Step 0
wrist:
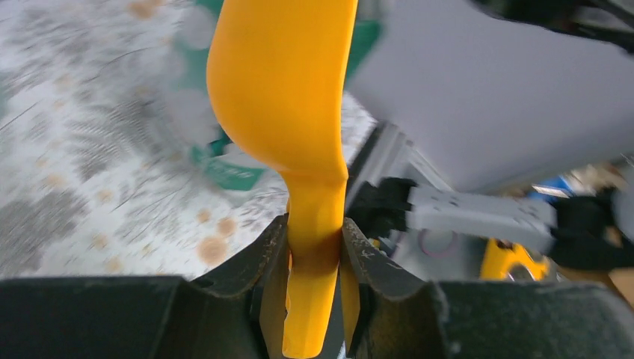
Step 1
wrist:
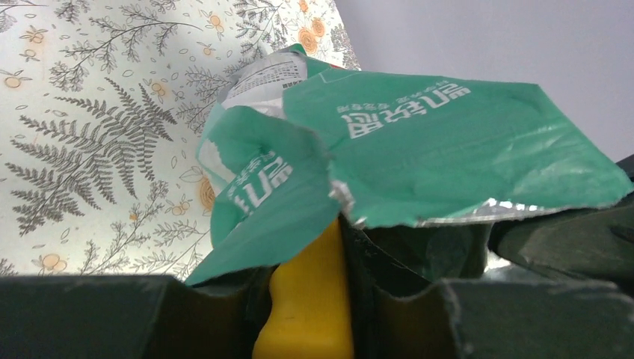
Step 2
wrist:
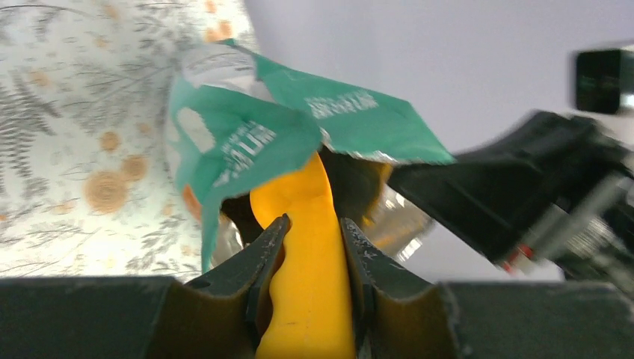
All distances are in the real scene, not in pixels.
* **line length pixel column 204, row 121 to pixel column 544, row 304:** 201 millimeters
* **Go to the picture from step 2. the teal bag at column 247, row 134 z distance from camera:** 185 millimeters
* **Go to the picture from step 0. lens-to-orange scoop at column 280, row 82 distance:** 87 millimeters
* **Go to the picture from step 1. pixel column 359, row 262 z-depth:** 91 millimeters
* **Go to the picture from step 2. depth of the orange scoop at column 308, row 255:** 105 millimeters
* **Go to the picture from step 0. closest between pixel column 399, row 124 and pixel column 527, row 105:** pixel column 527, row 105
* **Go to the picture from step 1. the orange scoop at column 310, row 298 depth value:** 82 millimeters
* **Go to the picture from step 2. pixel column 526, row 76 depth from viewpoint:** 497 millimeters
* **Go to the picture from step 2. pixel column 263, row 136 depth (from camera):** 181 millimeters
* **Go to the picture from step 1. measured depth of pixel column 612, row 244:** 103 millimeters
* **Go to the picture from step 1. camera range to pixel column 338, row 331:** 73 millimeters
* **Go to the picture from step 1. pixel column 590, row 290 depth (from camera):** 34 millimeters
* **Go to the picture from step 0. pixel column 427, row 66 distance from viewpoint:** 690 millimeters
